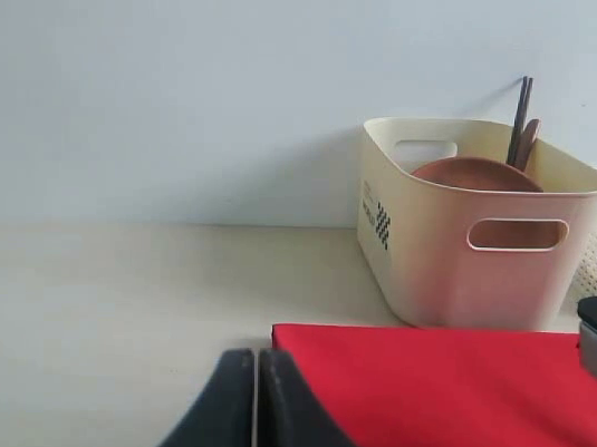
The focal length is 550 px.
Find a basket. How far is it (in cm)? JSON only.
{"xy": [440, 281], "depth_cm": 46.9}
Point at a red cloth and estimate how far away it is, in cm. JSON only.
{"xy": [492, 424], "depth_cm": 35.3}
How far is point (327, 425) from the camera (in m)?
0.085
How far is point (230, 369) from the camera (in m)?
0.104
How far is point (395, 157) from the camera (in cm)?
67.4
